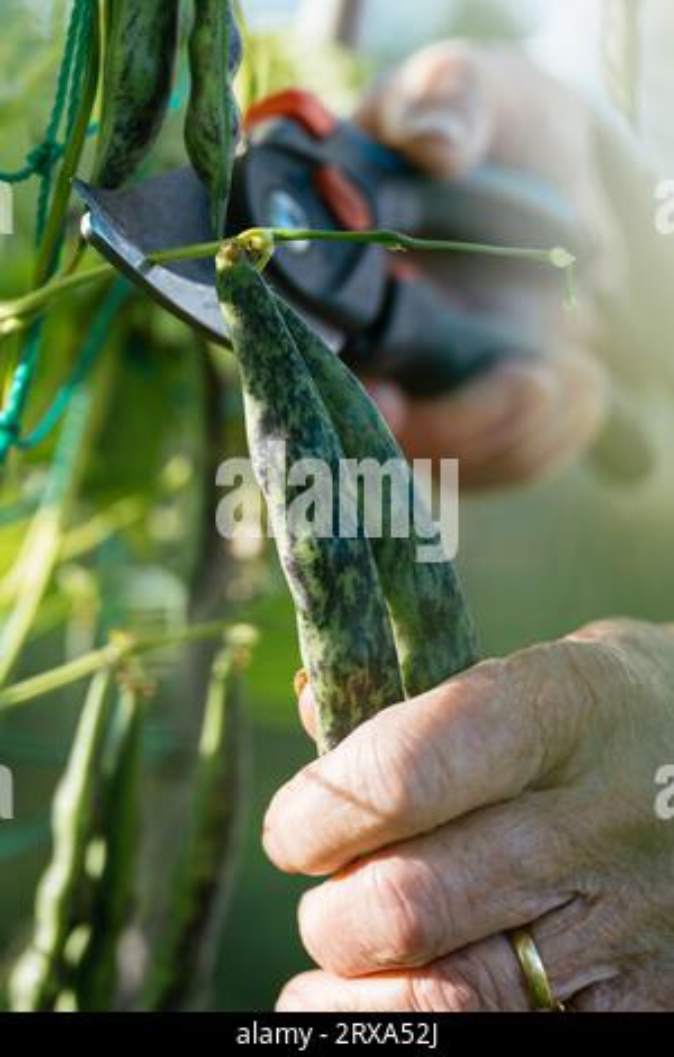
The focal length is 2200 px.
Prompt: Which object has the greater depth, the pruning shears at (338, 275) or the green stem at (367, 237)?
Response: pruning shears

Prompt: Measure the width of the pruning shears at (338, 275) from the image. I need it in cm. Roughly is fine.
Response: 7

